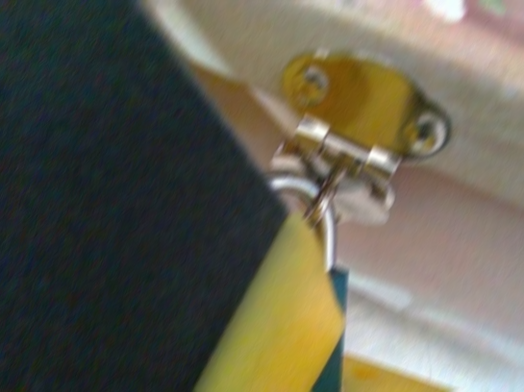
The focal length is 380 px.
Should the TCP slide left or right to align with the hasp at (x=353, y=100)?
Right
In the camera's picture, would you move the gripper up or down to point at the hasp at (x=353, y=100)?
Up
